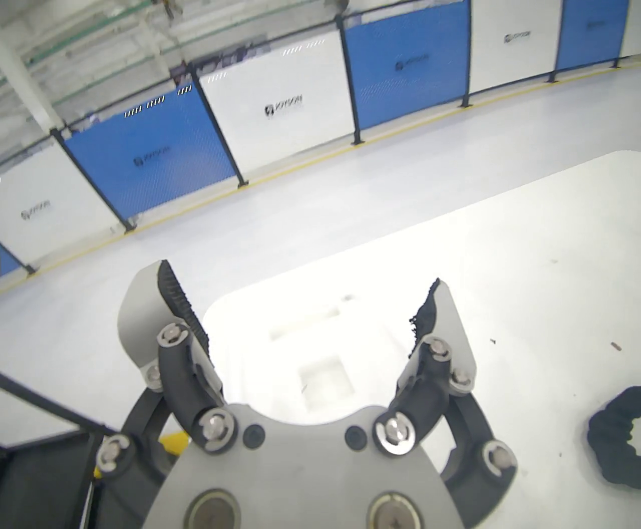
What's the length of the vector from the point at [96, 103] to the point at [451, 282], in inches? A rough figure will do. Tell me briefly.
A string stretched from the point at [96, 103] to the point at [451, 282] would measure 140 in.
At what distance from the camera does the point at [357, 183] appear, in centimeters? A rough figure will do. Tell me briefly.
From the viewpoint of this photo, the point at [357, 183] is 199 cm away.
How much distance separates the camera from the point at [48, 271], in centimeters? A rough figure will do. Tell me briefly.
The point at [48, 271] has a depth from the camera of 246 cm.
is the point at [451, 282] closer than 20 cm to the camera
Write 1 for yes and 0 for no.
0
